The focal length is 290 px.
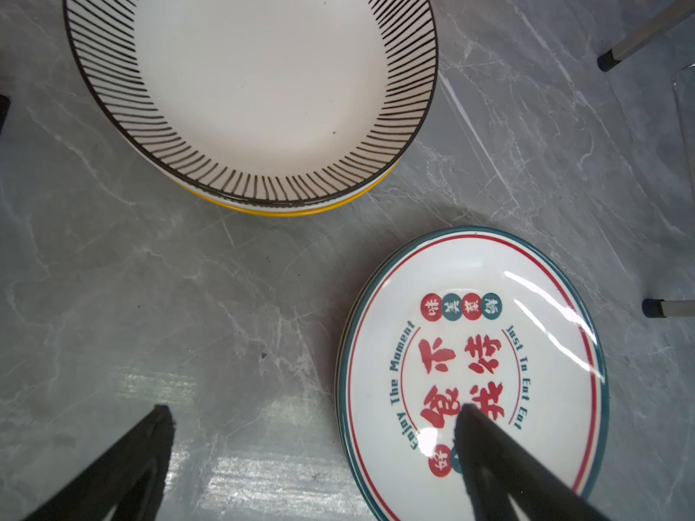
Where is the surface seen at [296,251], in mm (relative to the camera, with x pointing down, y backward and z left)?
(-6, -200, 37)

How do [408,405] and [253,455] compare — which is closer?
[253,455]

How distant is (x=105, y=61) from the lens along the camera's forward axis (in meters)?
0.13

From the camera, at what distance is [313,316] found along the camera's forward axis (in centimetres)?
20.0

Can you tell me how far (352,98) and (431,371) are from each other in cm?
18.2

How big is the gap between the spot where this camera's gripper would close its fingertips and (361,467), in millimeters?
98

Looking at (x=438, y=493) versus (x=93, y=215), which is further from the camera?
(x=438, y=493)

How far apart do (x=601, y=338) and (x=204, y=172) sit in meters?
0.34

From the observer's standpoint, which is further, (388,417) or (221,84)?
(388,417)

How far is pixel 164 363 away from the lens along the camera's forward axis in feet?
0.55

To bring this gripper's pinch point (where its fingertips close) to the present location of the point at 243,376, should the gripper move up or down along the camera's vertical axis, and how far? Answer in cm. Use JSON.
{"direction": "down", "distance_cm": 2.0}

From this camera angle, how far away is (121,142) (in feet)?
0.57

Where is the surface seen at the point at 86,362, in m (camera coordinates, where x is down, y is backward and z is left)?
(0.056, -0.155, 0.152)

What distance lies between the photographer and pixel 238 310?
185mm

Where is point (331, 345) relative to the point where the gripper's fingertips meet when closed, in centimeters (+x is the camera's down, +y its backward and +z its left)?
(0.6, -10.6, 0.2)

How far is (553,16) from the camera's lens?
1.011 ft

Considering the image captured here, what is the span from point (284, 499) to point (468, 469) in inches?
5.51

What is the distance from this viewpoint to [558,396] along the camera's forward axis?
0.23 meters

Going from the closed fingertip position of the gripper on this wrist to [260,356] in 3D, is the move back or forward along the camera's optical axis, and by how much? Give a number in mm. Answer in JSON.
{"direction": "forward", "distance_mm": 90}

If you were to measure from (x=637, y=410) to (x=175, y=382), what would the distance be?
0.37 meters

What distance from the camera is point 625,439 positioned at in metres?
0.27

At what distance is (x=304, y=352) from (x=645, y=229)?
1.121 ft

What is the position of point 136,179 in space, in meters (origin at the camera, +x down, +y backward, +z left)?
(-0.049, -0.174, 0.136)

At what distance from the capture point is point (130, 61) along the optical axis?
0.14 m

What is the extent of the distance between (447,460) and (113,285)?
239mm
